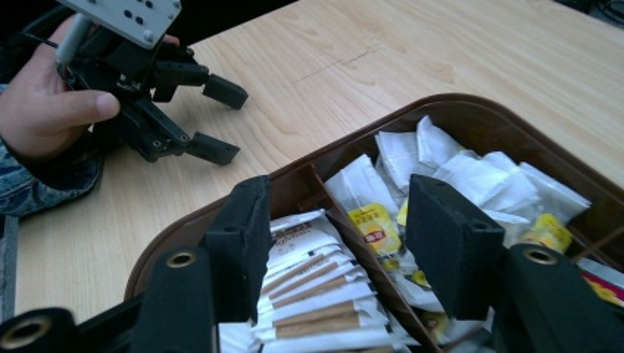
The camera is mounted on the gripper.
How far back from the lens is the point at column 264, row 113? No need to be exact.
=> 0.32m.
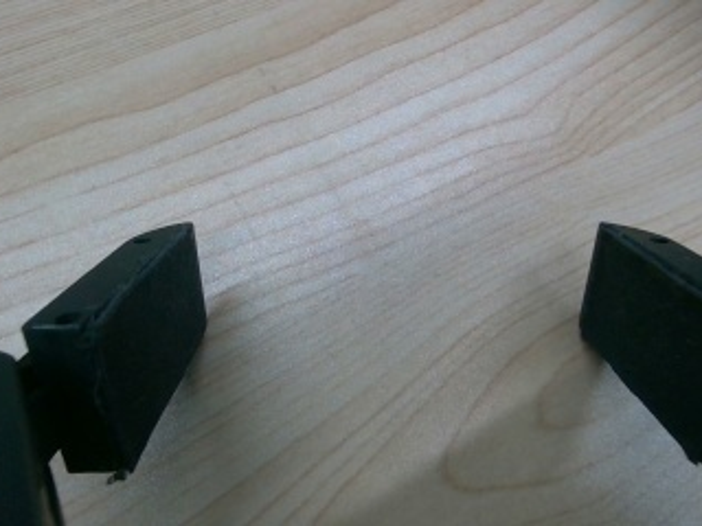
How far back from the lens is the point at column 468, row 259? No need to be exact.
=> 0.11m.
